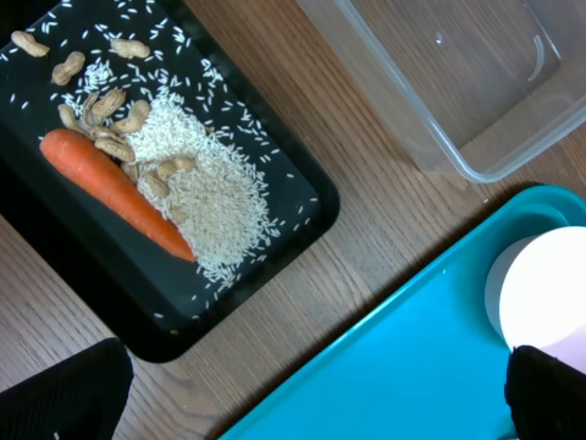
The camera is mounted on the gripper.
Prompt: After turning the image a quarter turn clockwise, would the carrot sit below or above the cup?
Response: above

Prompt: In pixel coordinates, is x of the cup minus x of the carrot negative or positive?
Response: positive

